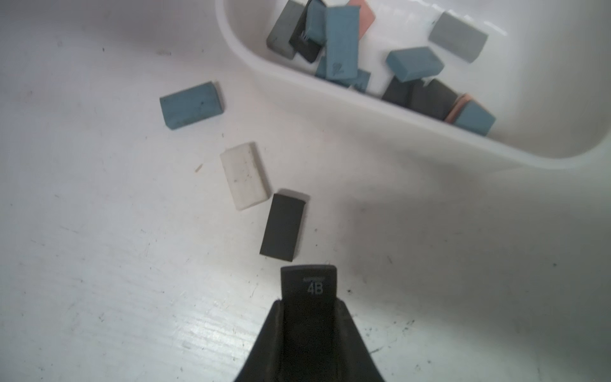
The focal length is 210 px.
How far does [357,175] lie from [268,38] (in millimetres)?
133

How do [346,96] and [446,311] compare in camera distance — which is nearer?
[346,96]

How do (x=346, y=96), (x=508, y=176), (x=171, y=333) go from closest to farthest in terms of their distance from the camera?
(x=346, y=96)
(x=171, y=333)
(x=508, y=176)

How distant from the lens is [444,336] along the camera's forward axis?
160 millimetres

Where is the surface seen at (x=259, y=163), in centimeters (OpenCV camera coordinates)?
(-3.8, -2.0, 17.7)

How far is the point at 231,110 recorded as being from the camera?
0.186 metres

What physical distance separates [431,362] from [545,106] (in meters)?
0.202

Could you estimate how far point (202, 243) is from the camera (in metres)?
0.168

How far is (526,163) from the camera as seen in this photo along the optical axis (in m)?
0.115

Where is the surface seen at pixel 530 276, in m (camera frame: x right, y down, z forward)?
(0.177, 0.064, 0.168)

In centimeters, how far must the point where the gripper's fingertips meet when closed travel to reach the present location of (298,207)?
7.9

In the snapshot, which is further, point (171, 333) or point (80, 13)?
point (80, 13)

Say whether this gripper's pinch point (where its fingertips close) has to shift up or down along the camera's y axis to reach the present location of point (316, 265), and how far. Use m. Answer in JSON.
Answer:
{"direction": "up", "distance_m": 0.020}

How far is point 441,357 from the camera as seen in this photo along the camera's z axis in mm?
158

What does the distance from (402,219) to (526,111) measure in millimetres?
141

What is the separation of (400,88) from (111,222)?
254 mm

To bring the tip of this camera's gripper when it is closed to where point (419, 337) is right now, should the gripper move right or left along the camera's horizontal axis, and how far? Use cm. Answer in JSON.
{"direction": "right", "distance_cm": 8.4}

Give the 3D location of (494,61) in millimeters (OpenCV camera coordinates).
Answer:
(174, -109, 197)

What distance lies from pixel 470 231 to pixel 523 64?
0.502 feet

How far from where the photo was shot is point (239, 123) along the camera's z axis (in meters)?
0.185

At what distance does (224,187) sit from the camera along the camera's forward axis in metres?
0.176

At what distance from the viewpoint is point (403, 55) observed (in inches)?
6.80

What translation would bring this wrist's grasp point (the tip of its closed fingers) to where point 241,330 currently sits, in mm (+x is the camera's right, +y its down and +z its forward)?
(-49, 47, 63)

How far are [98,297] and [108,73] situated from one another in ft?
0.574

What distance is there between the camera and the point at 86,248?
16.6cm

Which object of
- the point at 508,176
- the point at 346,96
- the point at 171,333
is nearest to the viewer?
the point at 346,96
